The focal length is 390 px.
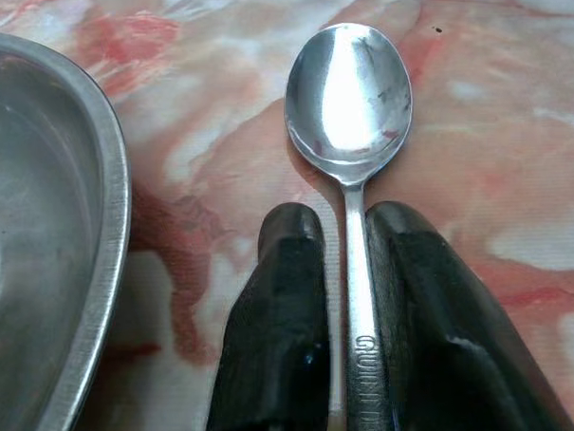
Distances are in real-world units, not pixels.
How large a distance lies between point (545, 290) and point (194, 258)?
0.094 meters

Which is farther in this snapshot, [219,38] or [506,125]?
[219,38]

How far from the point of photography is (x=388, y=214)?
0.096 metres

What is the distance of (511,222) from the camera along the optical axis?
10.8 cm

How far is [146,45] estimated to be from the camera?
173 mm

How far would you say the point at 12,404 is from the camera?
0.086 m

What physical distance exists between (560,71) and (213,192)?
14.0cm

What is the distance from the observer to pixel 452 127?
129 mm

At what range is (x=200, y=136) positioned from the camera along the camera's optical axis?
0.445 feet

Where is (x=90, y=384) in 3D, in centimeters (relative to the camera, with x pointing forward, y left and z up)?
(6.0, 3.2, -2.8)

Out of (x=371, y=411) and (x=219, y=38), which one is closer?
(x=371, y=411)

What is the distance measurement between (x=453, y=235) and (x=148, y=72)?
138 mm

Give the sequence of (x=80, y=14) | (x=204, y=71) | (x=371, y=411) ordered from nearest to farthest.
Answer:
(x=371, y=411), (x=204, y=71), (x=80, y=14)

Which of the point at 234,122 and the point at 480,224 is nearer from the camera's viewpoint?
the point at 480,224

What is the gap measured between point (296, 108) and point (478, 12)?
0.350 feet

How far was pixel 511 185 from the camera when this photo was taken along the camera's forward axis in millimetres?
115

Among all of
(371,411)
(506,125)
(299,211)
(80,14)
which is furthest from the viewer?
(80,14)

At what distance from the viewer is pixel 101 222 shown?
0.076 meters

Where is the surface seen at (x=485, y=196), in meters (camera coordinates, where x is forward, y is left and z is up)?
(0.113, -0.060, 0.006)

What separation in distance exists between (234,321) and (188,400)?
3.2cm

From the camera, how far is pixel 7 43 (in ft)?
0.367

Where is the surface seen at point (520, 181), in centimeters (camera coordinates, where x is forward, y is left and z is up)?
(11.6, -7.2, 1.0)

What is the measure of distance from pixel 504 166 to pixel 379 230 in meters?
0.056
